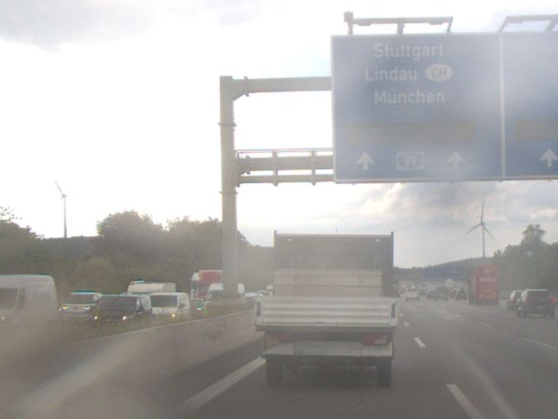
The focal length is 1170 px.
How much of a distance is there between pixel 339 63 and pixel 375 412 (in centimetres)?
3199

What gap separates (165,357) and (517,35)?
28484 millimetres

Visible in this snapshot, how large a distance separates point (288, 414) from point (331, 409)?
62 cm

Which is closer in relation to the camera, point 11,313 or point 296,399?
point 296,399

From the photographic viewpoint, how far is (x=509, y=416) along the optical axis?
14362mm

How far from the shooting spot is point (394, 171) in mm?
45363

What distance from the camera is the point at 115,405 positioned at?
15.8 m

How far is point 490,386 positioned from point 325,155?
27454mm

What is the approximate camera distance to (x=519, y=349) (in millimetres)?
29601

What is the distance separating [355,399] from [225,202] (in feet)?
103

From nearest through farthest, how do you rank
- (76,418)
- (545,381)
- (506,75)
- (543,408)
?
1. (76,418)
2. (543,408)
3. (545,381)
4. (506,75)

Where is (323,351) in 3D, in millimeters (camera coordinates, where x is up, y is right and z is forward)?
(-1826, 594, 15728)

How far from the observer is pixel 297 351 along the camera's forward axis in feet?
51.7

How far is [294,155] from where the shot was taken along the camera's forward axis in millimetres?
45695

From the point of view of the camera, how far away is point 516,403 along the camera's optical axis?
15689 mm

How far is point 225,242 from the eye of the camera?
1864 inches

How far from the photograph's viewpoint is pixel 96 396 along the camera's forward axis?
1510 cm

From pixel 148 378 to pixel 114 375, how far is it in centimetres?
172

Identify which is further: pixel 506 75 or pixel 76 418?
pixel 506 75

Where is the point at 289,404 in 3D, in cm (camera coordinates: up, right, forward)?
(-248, 14, 1562)

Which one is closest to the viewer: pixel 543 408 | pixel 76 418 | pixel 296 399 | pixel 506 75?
pixel 76 418

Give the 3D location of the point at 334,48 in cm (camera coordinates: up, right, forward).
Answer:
(594, 215, 4581)

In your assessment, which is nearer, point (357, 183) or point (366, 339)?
point (366, 339)
